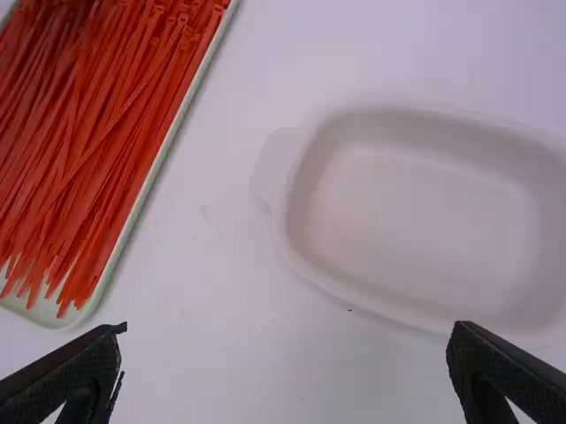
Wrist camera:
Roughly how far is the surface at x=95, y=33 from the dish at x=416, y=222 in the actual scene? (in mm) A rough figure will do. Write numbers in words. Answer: Three hundred fifty-six millimetres
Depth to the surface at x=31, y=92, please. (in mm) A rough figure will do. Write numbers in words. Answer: Three hundred forty-seven millimetres
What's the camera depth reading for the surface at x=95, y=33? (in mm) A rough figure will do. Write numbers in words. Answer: Three hundred forty-six millimetres
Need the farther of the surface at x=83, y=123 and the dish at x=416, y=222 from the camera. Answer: The surface at x=83, y=123
